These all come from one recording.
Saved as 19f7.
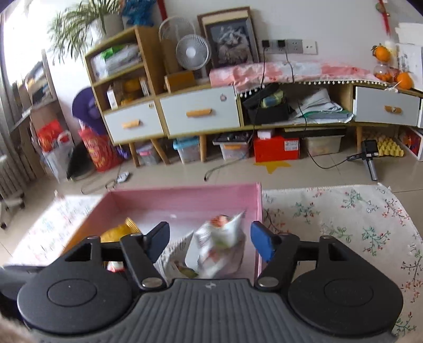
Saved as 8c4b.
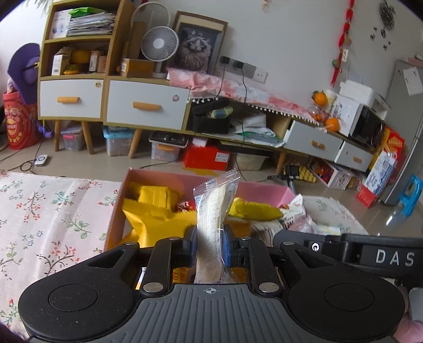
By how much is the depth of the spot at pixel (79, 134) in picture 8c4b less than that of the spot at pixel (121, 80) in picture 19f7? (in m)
0.173 meters.
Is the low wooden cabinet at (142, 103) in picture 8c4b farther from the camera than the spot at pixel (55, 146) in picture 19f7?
No.
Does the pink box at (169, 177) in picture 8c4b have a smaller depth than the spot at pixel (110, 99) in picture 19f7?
Yes.
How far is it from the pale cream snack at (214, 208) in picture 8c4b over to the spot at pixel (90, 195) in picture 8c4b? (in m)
Approx. 0.198 meters.
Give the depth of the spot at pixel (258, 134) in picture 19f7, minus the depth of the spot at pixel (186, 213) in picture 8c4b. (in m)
0.743 meters.
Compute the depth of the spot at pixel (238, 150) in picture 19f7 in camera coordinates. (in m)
Approx. 0.984 meters.
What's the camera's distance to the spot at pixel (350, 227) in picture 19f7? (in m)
Approx. 0.201 meters.
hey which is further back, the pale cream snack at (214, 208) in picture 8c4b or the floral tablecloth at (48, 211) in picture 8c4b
The floral tablecloth.
